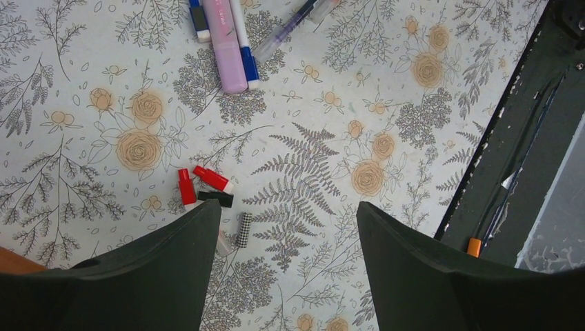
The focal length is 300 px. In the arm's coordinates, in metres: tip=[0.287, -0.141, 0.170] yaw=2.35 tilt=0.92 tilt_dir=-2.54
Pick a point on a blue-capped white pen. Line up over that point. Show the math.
Blue-capped white pen: at (252, 77)
Going straight down, the gripper lands at: (255, 190)
Gap right in the image ≈ -0.004 m
Gap up in the image ≈ 0.111 m
Image right, in the arm's axes = (cos(yaw), sin(yaw)) = (cos(2.35), sin(2.35)) = (-0.703, 0.711)
Image up, in the arm's axes = (-sin(yaw), cos(yaw)) = (-0.711, -0.703)
Move = gap right · image right + gap up · image up = -0.004 · (-0.703, 0.711) + 0.111 · (-0.711, -0.703) = (-0.076, -0.081) m
Goal = tip + move = (0.287, -0.141) + (-0.076, -0.081) = (0.211, -0.222) m
Length of the move = √((-0.076)² + (-0.081)²) = 0.111 m
Lined up already (within 0.02 m)? 0.111 ≥ 0.02, so no
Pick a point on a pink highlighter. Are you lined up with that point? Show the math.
Pink highlighter: at (222, 46)
Going straight down, the gripper lands at: (255, 190)
Gap right in the image ≈ -0.034 m
Gap up in the image ≈ 0.136 m
Image right, in the arm's axes = (cos(yaw), sin(yaw)) = (cos(2.35), sin(2.35)) = (-0.703, 0.711)
Image up, in the arm's axes = (-sin(yaw), cos(yaw)) = (-0.711, -0.703)
Move = gap right · image right + gap up · image up = -0.034 · (-0.703, 0.711) + 0.136 · (-0.711, -0.703) = (-0.073, -0.120) m
Goal = tip + move = (0.287, -0.141) + (-0.073, -0.120) = (0.214, -0.261) m
Length of the move = √((-0.073)² + (-0.120)²) = 0.140 m
Lined up (within 0.02 m)? 0.140 ≥ 0.02, so no
